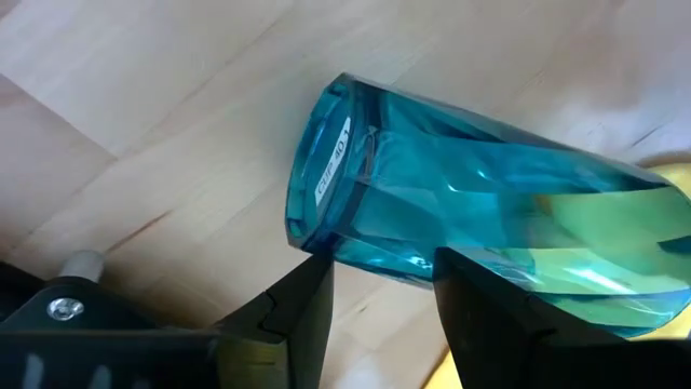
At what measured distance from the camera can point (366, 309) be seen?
0.717ft

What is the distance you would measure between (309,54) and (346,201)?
0.070m

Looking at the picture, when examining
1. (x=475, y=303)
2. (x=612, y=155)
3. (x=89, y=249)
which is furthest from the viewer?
(x=612, y=155)

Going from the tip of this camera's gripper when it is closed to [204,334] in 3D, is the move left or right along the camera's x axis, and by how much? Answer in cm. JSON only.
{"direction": "left", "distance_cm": 2.5}

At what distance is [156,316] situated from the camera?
166 mm

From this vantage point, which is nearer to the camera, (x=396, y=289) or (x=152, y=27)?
(x=152, y=27)

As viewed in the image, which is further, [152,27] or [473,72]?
[473,72]

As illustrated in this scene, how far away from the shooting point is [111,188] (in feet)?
0.437

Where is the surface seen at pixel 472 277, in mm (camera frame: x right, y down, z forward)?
(28, 18, 78)

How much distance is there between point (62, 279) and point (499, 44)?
0.208 meters

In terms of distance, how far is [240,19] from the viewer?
4.86 inches

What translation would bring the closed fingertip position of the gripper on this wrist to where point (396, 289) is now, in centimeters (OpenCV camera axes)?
(2.0, 3.8, 11.1)

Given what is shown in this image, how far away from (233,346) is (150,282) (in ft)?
0.469

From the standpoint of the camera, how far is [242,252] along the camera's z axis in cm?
16.7

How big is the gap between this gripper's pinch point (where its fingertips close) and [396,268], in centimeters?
0.6

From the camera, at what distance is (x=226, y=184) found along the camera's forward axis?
149 mm

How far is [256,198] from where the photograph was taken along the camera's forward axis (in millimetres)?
157

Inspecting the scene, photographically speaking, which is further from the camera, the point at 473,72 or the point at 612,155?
the point at 612,155

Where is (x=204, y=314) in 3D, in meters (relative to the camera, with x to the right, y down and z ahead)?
(-0.073, 0.059, 0.176)

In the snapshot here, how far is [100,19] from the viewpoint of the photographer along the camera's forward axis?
109 millimetres

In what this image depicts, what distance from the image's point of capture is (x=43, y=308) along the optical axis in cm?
12.2

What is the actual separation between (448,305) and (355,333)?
0.153 m

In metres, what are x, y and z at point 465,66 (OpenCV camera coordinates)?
(0.056, -0.062, 0.165)

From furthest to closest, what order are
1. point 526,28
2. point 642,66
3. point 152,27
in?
point 642,66 > point 526,28 > point 152,27

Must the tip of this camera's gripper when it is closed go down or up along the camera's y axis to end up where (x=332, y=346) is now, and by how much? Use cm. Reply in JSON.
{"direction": "down", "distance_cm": 7.6}

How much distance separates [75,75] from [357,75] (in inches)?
3.96

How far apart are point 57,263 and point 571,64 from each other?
262 mm
